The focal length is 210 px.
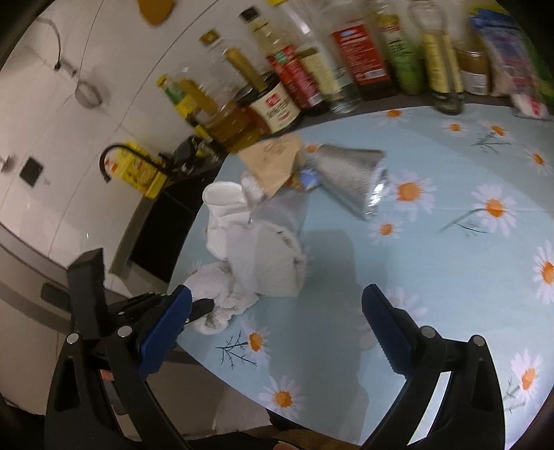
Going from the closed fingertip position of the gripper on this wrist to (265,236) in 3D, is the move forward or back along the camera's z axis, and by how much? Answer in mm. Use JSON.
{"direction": "forward", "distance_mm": 75}

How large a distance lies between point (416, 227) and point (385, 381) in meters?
0.147

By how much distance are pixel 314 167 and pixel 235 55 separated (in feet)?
0.763

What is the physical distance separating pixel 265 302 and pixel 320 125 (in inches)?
11.96

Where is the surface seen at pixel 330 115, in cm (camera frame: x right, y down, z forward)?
(10.3, -21.1, 34.1)

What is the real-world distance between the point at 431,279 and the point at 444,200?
0.085 m

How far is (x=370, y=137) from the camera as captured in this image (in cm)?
26.1

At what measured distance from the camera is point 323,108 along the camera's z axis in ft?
1.132

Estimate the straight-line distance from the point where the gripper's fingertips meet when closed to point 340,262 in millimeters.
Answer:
104

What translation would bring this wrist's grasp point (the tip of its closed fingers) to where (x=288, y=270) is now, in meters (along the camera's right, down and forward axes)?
(0.013, 0.002, 0.071)

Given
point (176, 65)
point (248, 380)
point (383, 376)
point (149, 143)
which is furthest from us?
point (149, 143)

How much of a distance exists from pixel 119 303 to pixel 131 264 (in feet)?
1.562

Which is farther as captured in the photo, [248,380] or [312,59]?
[312,59]

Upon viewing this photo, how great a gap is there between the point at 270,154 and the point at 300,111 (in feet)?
0.571

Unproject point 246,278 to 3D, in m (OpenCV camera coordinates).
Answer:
(-0.029, 0.050, 0.212)

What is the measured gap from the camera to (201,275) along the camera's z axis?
0.753 ft

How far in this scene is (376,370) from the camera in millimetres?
137

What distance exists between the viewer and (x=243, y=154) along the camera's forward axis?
27.7 cm

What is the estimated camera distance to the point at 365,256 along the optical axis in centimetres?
19.6

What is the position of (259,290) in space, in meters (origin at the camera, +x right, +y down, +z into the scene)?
(-0.016, 0.063, 0.215)

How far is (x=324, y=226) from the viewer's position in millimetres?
242

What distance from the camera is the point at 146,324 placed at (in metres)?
0.069

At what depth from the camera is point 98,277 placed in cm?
14.8

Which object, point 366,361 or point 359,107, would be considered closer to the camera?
point 366,361

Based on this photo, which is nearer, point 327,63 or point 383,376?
point 383,376

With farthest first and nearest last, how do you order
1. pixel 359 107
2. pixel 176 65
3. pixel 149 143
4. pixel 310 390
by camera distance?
1. pixel 149 143
2. pixel 176 65
3. pixel 359 107
4. pixel 310 390

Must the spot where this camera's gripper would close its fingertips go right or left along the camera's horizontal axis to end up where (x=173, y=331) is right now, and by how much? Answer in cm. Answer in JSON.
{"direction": "left", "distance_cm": 4.7}
